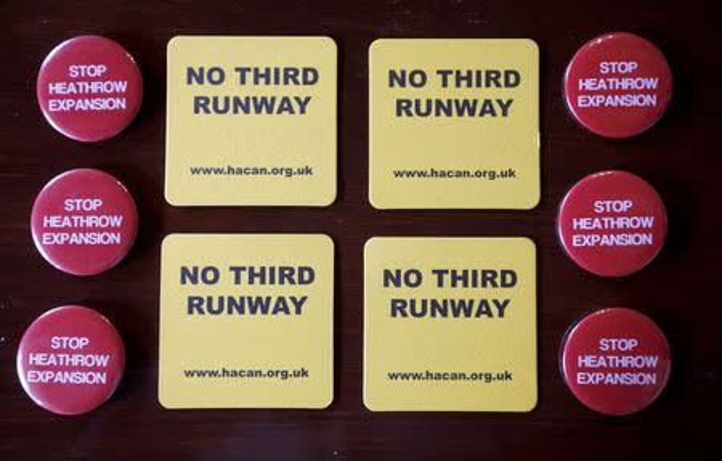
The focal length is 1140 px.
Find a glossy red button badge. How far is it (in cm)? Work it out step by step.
Pixel: (71, 360)
Edges: (42, 407), (98, 314)
Span in pixels = sqrt((98 - 42)^2 + (407 - 314)^2) = 109 px
Real span: about 5.8 cm
Distance from the camera = focal length * real span / span in pixels = 1140 * 5.8 / 109 = 60.7 cm
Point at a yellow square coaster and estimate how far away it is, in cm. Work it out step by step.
Pixel: (246, 322)
Edges: (159, 399), (332, 244)
Span in pixels = sqrt((332 - 159)^2 + (399 - 244)^2) = 232 px
Real span: about 12.5 cm
Distance from the camera = focal length * real span / span in pixels = 1140 * 12.5 / 232 = 61.4 cm
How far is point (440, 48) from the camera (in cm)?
62.4
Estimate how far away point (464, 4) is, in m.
0.627
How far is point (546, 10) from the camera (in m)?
0.626
